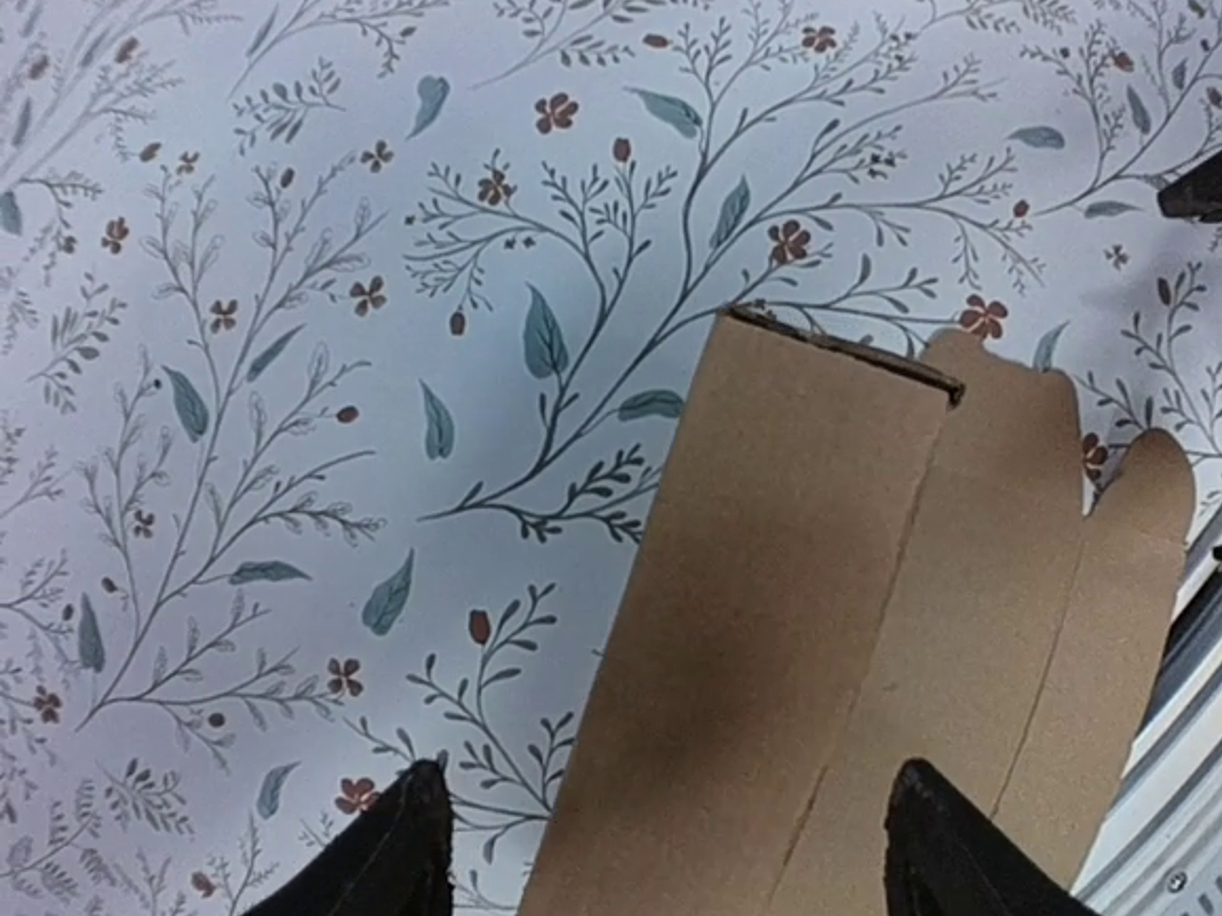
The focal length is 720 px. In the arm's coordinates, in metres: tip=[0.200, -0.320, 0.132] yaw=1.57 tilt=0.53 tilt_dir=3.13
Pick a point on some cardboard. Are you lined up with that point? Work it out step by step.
Cardboard: at (874, 581)
Going straight down, the gripper lands at: (670, 724)
Gap right in the picture ≈ 0.039 m
Gap up in the picture ≈ 0.028 m
Picture right, in the arm's axes = (cos(yaw), sin(yaw)) = (cos(1.57), sin(1.57)) = (0.001, 1.000)
Picture up, in the arm's axes = (-sin(yaw), cos(yaw)) = (-1.000, 0.001)
Move = gap right × picture right + gap up × picture up = 0.039 × (0.001, 1.000) + 0.028 × (-1.000, 0.001) = (-0.028, 0.039) m
Target = tip + move = (0.200, -0.320) + (-0.028, 0.039) = (0.172, -0.281) m
Distance to move = √((-0.028)² + 0.039²) = 0.048 m
Lined up (within 0.02 m)? 0.048 ≥ 0.02, so no
